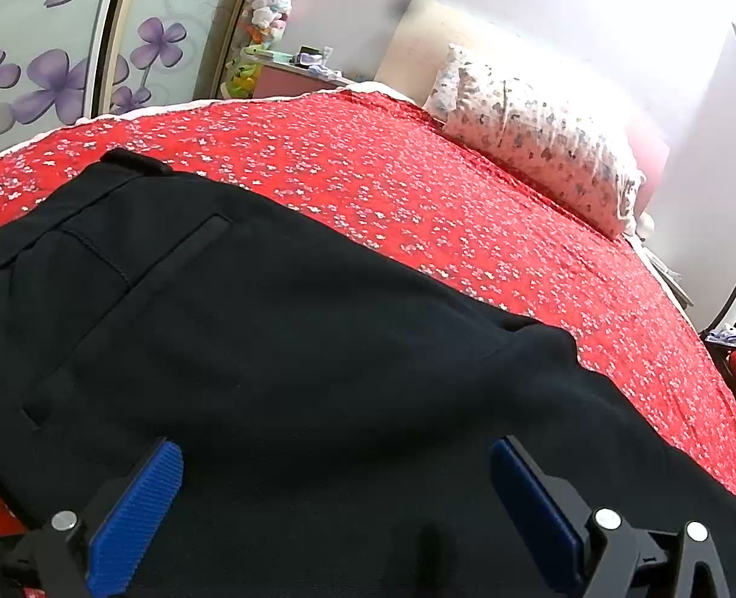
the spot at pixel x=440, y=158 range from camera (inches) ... 31.8
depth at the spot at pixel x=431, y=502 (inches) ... 4.8
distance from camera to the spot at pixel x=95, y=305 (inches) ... 4.7
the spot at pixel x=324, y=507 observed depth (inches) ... 4.3
